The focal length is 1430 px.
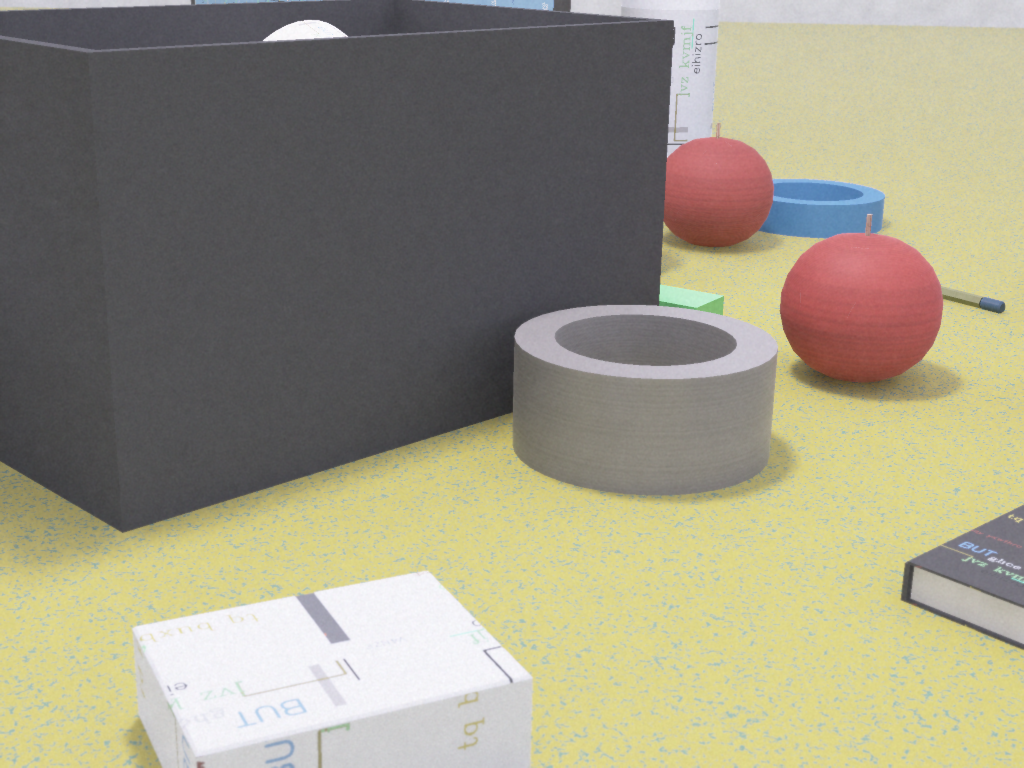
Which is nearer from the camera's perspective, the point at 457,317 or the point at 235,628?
the point at 235,628

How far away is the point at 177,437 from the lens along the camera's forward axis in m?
0.52

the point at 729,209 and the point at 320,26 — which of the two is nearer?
the point at 320,26

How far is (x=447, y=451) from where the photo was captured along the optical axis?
60.0cm

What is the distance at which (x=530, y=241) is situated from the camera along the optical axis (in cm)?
63.1

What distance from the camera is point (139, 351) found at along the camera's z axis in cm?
50.3

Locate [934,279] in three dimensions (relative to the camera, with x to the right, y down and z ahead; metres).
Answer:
(0.201, -0.050, 0.678)

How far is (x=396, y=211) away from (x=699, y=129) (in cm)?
58.4

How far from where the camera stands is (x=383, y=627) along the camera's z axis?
1.285 feet

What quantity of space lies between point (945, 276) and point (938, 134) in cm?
67.7

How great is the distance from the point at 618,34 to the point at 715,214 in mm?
321

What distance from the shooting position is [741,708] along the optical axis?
409 millimetres

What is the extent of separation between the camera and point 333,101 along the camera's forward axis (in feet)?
1.76

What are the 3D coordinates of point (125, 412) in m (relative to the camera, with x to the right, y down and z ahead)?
(-0.137, 0.010, 0.505)

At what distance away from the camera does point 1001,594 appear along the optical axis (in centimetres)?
44.9

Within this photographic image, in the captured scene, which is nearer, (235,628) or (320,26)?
(235,628)

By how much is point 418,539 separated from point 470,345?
128 millimetres
